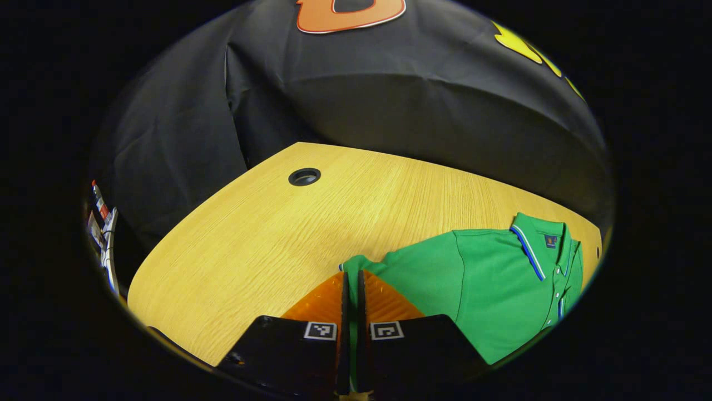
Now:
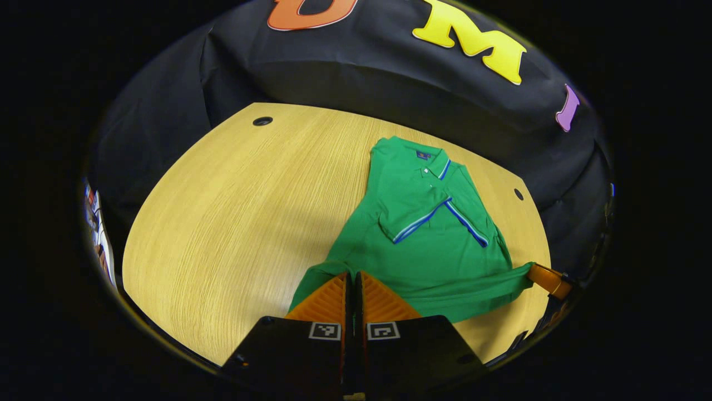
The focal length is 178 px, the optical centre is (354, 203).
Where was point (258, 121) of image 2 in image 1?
[300, 176]
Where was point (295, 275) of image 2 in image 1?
out of view
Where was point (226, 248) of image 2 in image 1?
out of view
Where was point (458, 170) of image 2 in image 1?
[576, 254]
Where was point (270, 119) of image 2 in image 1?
[318, 174]
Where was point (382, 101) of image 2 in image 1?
[490, 146]
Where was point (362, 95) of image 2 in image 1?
[461, 135]
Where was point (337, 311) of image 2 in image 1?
on the gripper
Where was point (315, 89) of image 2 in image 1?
[386, 124]
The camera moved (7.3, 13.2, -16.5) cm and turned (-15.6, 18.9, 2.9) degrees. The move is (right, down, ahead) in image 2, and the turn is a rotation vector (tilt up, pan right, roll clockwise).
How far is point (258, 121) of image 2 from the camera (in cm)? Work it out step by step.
Same point in image 1: (300, 176)
Lens distortion: too large to triangulate
Depth by eye ≈ 37.8 cm
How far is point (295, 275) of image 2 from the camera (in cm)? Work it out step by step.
Same point in image 1: out of view, so can't triangulate
Depth by eye ≈ 19.0 cm
